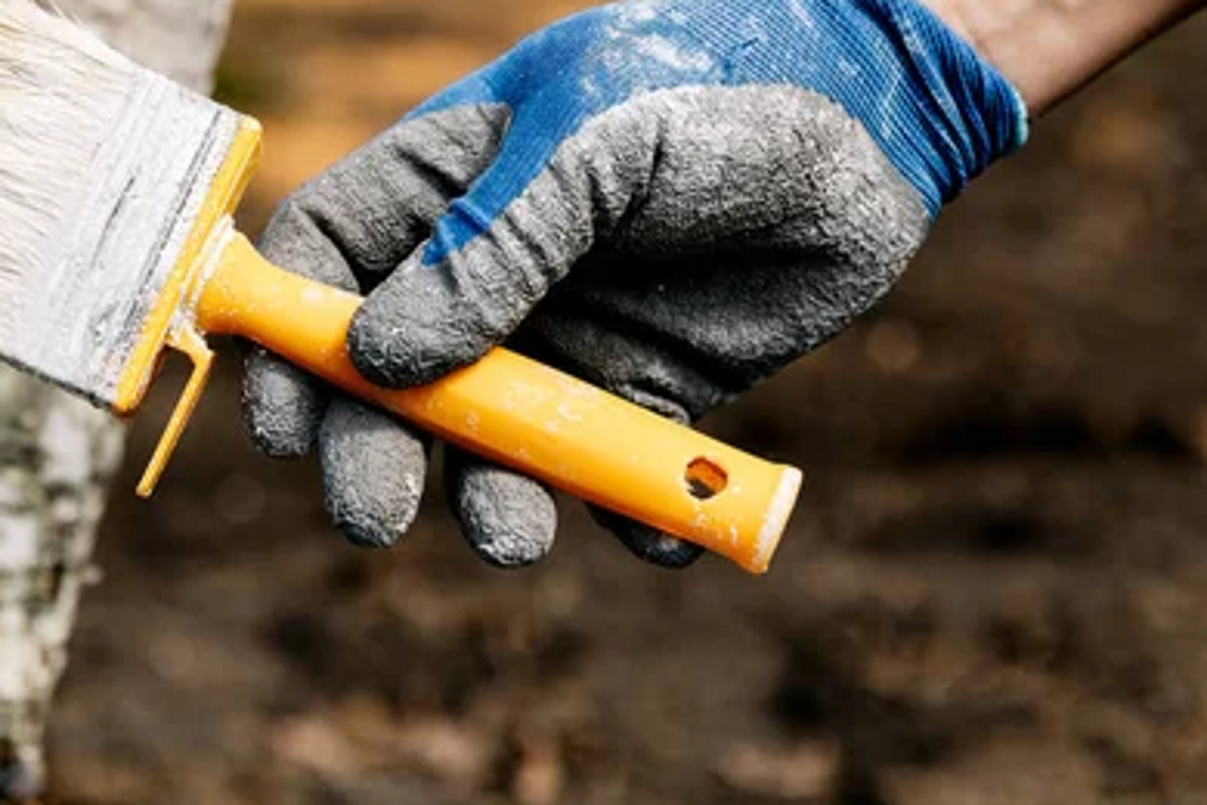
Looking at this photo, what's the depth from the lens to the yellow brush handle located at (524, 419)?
65.2 cm or so.
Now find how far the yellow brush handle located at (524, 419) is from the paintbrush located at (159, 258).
9.2 cm or so.
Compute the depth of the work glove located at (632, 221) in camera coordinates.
Estimated at 68.0 cm.
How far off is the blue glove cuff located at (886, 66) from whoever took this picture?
Its depth is about 69.4 cm.
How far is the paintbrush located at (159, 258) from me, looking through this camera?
62.3 cm, roughly.
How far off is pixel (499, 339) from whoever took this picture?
65.6 cm or so.
